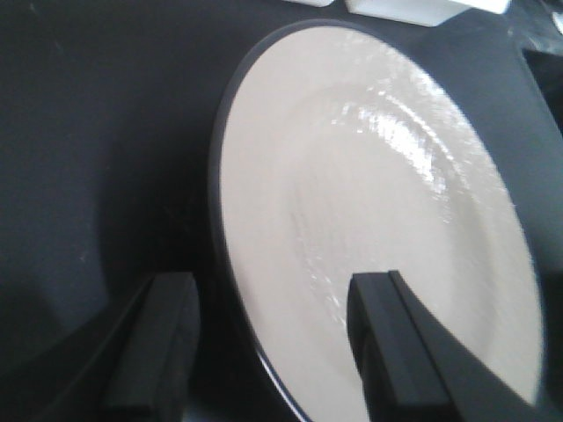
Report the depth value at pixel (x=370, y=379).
About 8.5 centimeters.
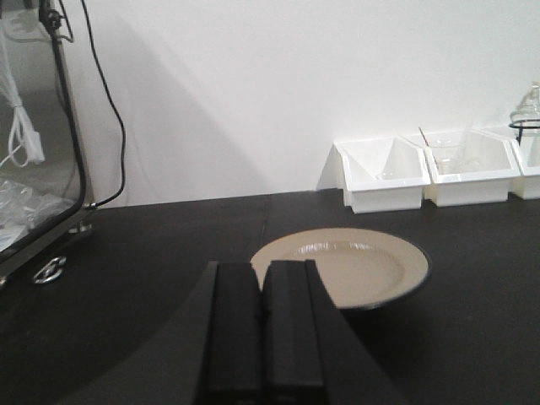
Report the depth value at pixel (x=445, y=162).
About 92.1 centimeters.
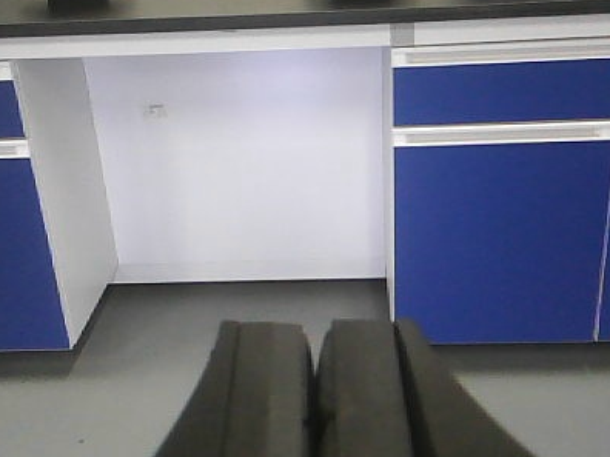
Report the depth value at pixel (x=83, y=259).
About 170.4 centimeters.
